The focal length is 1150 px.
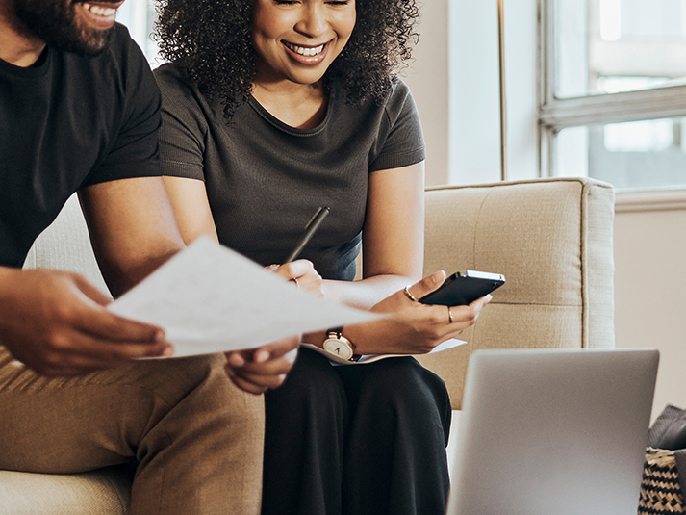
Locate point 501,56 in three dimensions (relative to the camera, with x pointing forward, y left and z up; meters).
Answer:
(2.76, -0.39, 0.49)

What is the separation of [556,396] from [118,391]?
21.6 inches

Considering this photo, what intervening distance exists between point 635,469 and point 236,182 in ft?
2.68

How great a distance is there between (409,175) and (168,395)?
641mm

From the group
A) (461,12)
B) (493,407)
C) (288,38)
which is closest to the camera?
(493,407)

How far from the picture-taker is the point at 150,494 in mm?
1250

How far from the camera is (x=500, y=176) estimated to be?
3173 millimetres

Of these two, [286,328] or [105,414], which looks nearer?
[286,328]

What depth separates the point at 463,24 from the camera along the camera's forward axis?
3.22 meters

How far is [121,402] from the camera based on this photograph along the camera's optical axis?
1264 mm

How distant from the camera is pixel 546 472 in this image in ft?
2.99

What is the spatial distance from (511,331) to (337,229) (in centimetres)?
41

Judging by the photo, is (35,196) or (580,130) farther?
(580,130)

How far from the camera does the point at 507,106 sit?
3.03 metres

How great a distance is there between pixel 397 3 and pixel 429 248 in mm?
457

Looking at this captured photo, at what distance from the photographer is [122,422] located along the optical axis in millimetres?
1270

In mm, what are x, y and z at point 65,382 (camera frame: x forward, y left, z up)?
(1277, 300, -136)

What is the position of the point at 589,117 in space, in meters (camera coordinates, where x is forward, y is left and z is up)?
(3.23, -0.70, 0.40)

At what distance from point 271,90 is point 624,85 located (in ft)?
5.75

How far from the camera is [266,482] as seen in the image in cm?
135

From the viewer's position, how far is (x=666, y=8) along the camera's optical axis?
3158 millimetres

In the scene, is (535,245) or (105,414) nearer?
(105,414)

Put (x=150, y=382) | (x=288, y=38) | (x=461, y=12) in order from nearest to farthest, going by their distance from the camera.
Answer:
1. (x=150, y=382)
2. (x=288, y=38)
3. (x=461, y=12)
